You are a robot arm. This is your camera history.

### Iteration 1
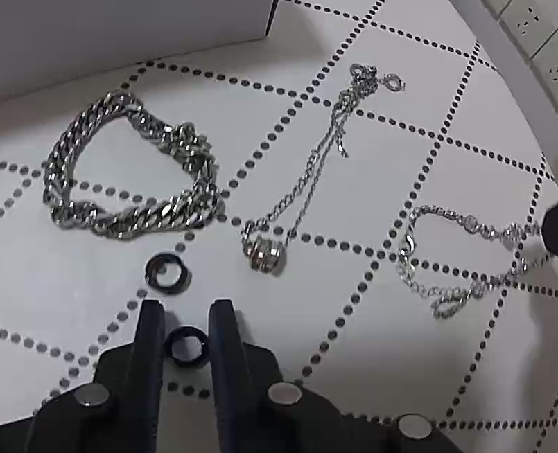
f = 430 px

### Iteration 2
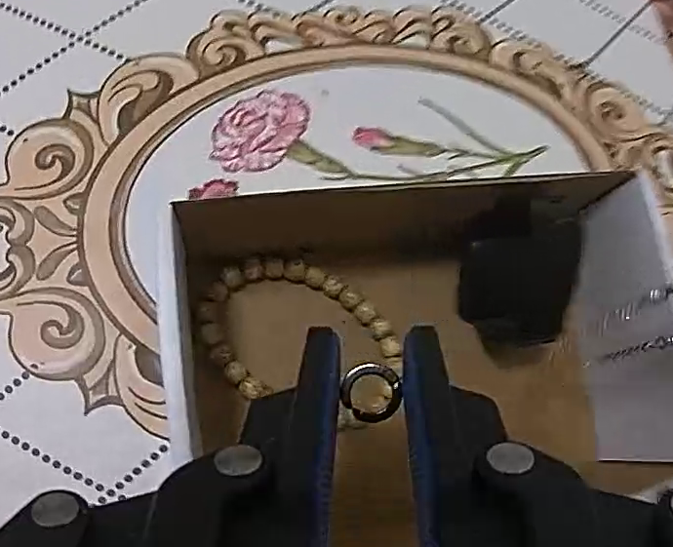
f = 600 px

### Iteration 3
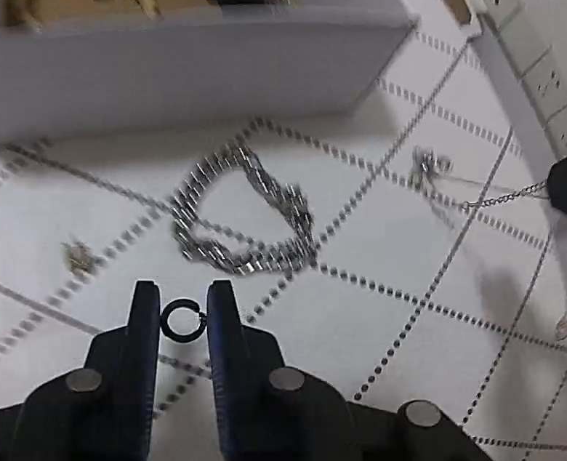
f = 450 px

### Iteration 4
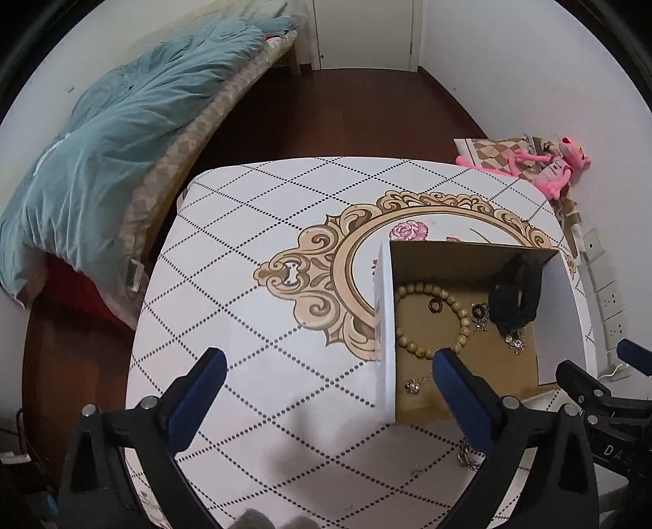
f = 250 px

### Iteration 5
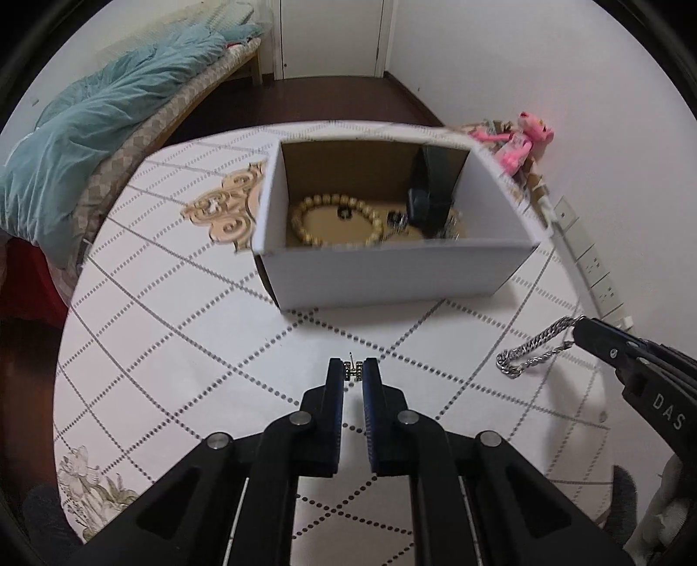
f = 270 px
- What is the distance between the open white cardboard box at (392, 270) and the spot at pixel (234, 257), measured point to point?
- about 5.4 inches
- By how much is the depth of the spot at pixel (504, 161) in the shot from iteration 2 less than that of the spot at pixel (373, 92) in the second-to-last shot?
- 41.9 inches
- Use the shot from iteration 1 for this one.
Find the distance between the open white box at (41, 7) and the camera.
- about 4.2 inches
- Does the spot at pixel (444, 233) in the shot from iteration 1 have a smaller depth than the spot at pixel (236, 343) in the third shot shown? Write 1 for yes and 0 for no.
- 0
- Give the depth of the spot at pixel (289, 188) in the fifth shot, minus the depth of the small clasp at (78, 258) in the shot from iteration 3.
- 2.6 inches
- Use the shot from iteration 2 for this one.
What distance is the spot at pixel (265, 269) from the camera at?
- about 9.4 inches
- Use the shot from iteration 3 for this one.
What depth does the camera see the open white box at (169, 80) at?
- about 6.2 inches
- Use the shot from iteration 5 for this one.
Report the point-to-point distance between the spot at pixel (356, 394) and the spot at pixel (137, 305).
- about 8.0 inches
